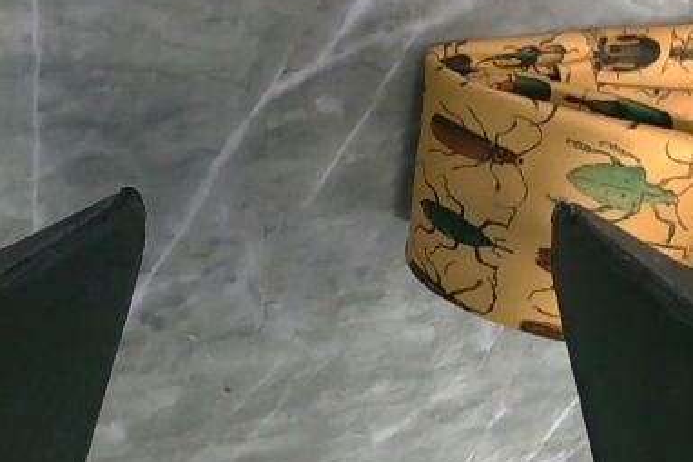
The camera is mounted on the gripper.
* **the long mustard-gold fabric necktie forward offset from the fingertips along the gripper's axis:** 27 millimetres
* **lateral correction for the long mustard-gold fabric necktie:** Right
